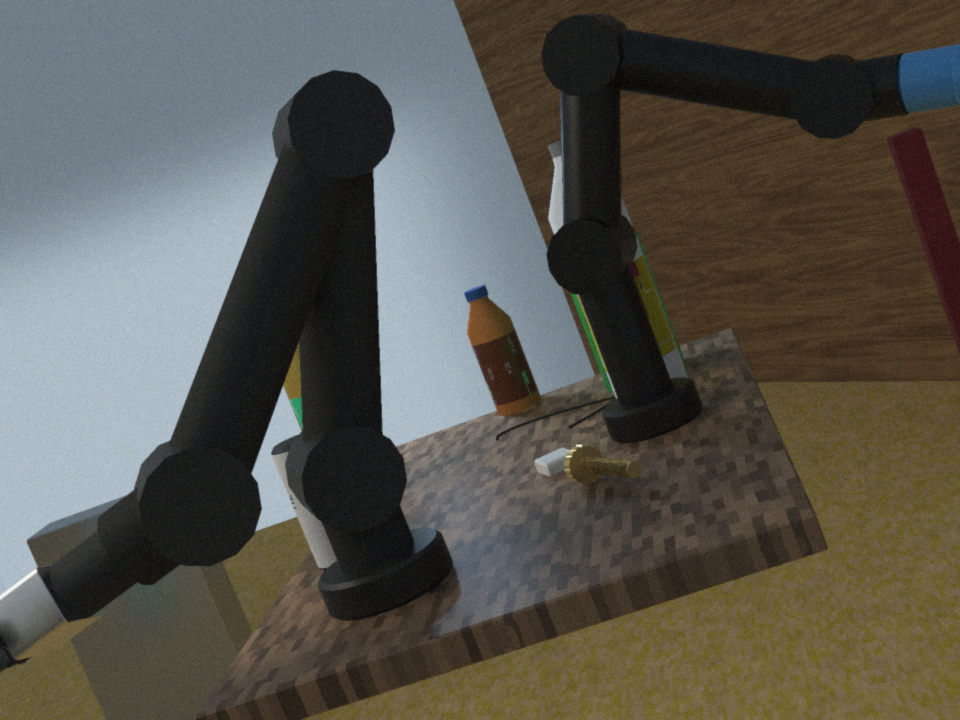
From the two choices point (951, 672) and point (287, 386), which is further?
point (951, 672)

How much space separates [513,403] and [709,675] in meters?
1.524

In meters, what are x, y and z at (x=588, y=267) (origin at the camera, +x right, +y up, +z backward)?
(0.109, 0.093, -1.371)

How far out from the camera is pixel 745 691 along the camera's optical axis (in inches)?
115.62

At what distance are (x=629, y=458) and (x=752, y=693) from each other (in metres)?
1.738

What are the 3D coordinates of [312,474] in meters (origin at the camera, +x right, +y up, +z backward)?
(-0.140, -0.096, -1.142)

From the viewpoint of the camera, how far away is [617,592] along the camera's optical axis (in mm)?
1027

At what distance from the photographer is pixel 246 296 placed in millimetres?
1092

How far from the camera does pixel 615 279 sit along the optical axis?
1366mm

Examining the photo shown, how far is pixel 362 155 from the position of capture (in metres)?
1.143

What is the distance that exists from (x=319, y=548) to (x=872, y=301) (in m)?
3.759

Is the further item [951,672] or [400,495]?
[951,672]

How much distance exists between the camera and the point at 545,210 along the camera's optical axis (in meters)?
6.578

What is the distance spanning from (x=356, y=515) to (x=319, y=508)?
0.032 meters

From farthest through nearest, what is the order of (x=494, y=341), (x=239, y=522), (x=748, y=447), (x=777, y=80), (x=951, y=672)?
(x=951, y=672) > (x=494, y=341) > (x=777, y=80) > (x=748, y=447) > (x=239, y=522)

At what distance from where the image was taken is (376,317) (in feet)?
3.890

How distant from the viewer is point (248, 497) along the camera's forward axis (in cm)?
102.8
